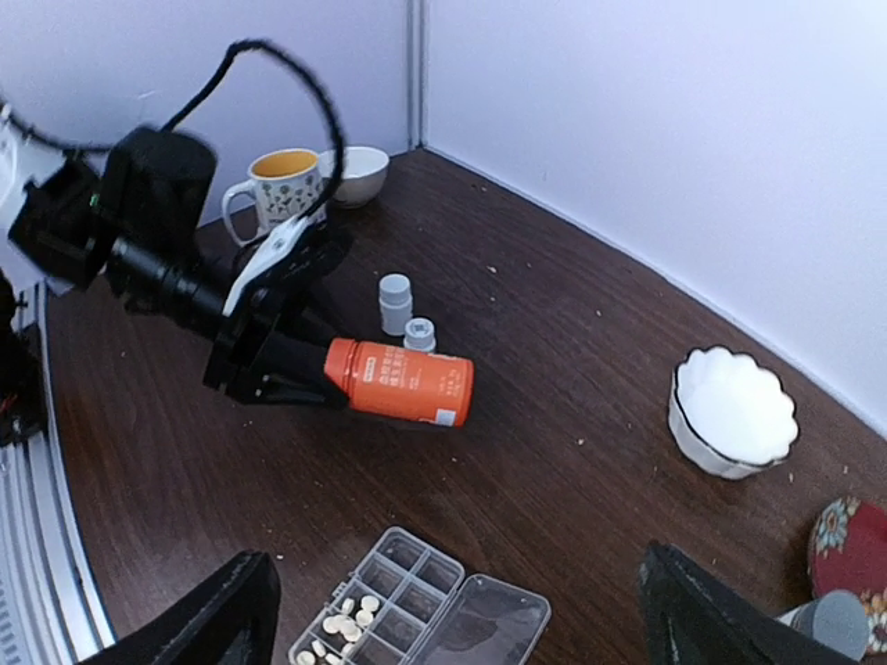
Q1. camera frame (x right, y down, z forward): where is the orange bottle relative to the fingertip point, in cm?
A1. (-4.2, -1.7, 23.6)

